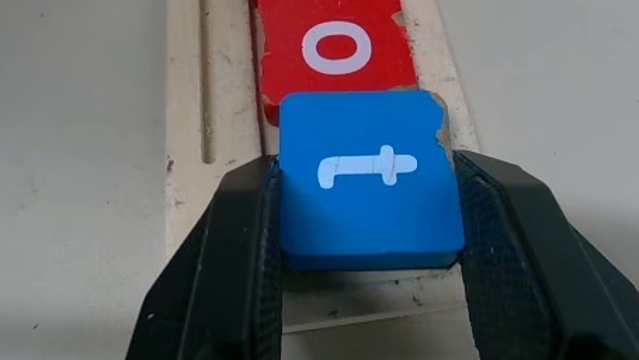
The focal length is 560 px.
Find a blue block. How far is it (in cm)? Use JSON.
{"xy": [356, 215], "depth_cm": 8.7}
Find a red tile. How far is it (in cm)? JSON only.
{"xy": [334, 35], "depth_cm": 10.9}
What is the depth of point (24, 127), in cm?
11.2
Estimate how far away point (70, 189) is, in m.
0.105
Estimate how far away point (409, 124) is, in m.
0.095
